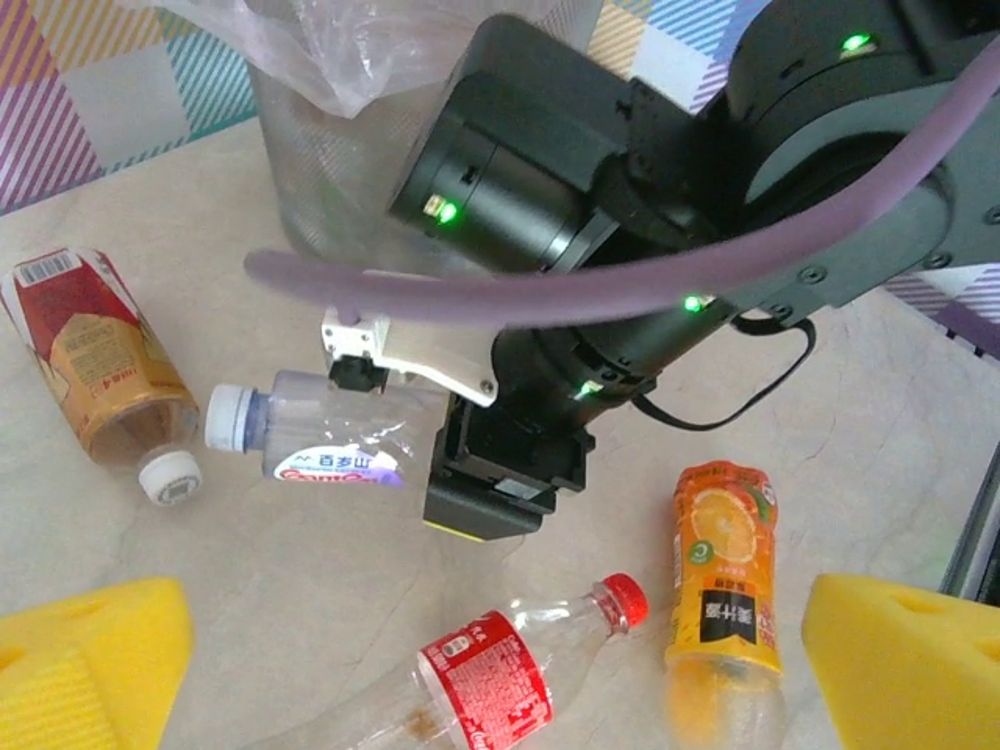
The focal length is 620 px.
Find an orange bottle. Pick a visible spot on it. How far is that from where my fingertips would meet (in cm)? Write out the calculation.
Where the fingertips would meet: pixel (496, 609), depth ~ 9.3 cm
Orange bottle: pixel (722, 580), depth ~ 34.6 cm
Forward = object depth - fingertip depth = 34.6 - 9.3 = 25.3 cm
Right of the fingertips ~ 13.1 cm
Down from the fingertips ~ 8.0 cm
Straight-line distance = sqrt(forward**2 + right**2 + down**2) = sqrt(25.3**2 + 13.1**2 + 8.0**2) = 29.6 cm
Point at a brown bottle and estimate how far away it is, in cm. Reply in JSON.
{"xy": [86, 367], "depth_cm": 34.9}
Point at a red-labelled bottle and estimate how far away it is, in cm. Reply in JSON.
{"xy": [486, 680], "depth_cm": 29.6}
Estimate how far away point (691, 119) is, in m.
0.196
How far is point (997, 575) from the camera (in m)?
0.437
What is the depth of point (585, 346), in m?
0.230
